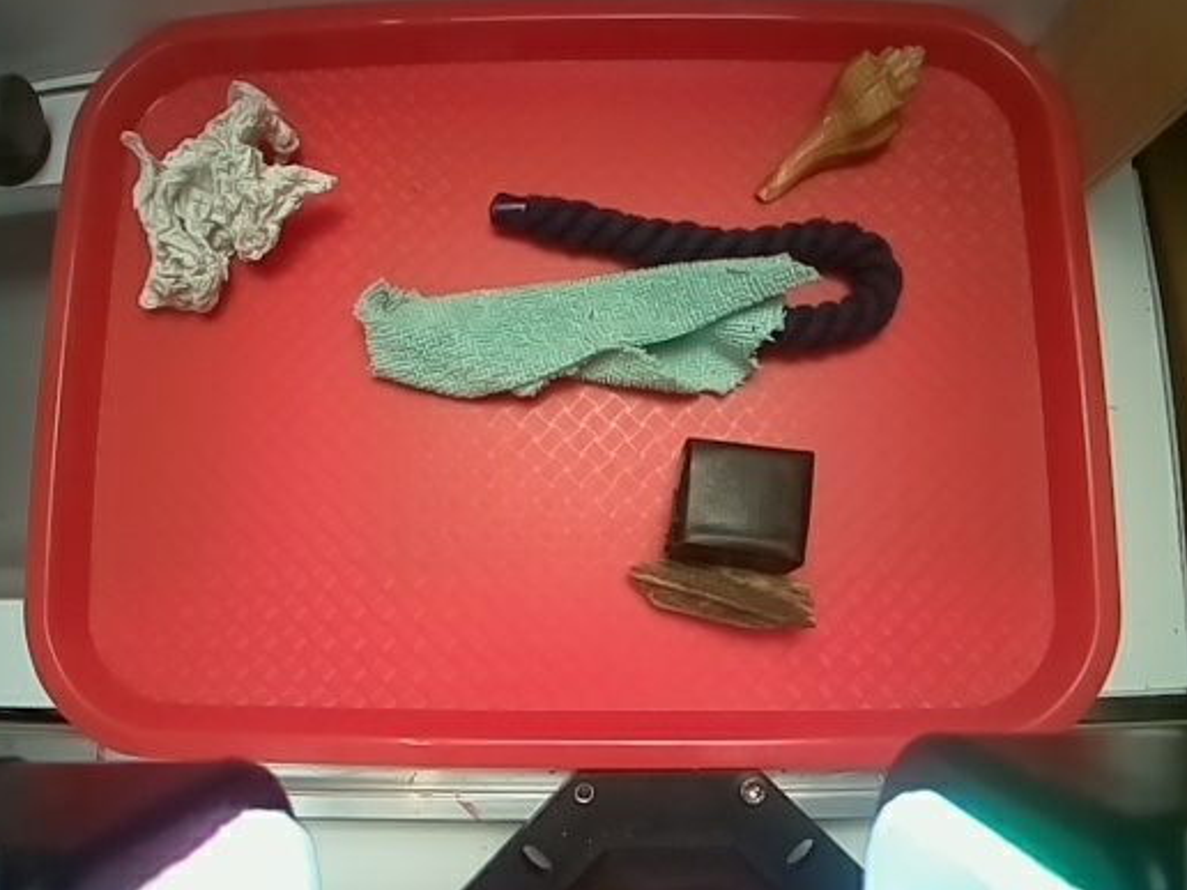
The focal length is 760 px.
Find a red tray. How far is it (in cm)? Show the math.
Position in the image: (550, 642)
Endpoints: (42, 385), (1100, 385)
Apparent size = 1100 - 42 = 1058 px
Real size ≈ 42.7 cm
Depth = focal length * real size / apparent size = 760 * 42.7 / 1058 = 30.7 cm
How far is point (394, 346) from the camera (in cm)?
30.8
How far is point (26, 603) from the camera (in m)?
0.295
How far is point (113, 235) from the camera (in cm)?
32.3
